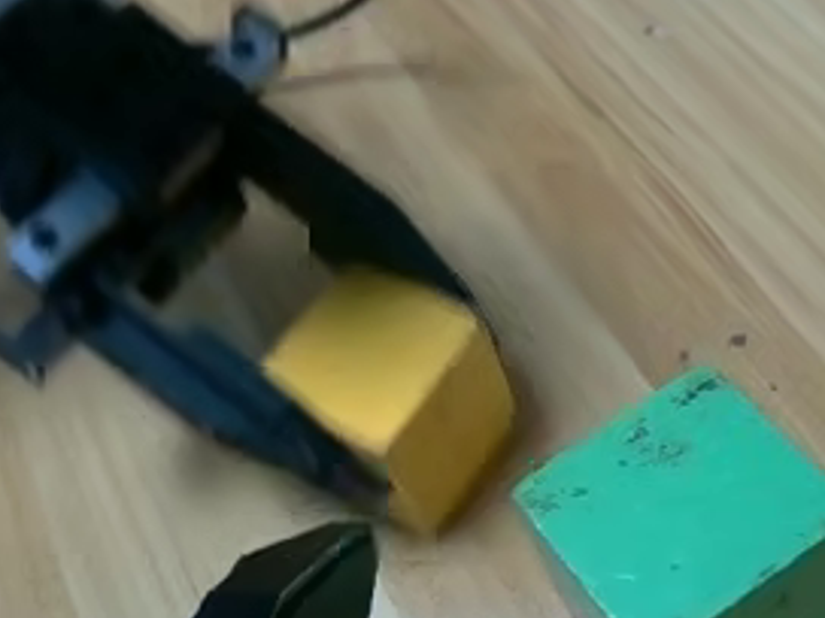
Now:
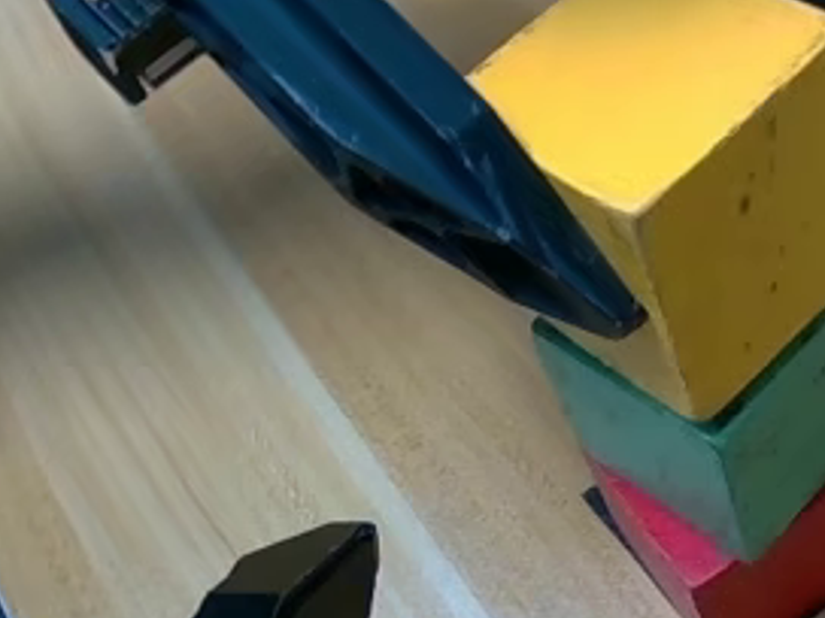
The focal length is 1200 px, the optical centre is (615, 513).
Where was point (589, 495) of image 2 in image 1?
out of view
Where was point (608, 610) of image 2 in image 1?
out of view
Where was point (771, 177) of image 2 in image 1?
moved
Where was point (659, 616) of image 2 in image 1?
out of view
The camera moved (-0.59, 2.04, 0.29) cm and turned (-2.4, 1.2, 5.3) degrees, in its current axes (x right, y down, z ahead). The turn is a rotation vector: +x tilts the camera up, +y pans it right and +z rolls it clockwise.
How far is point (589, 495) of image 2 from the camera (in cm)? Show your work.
In image 1: out of view, so can't triangulate
Estimated depth ≈ 26.5 cm
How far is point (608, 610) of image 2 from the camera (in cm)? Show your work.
In image 1: out of view, so can't triangulate
Estimated depth ≈ 25.0 cm
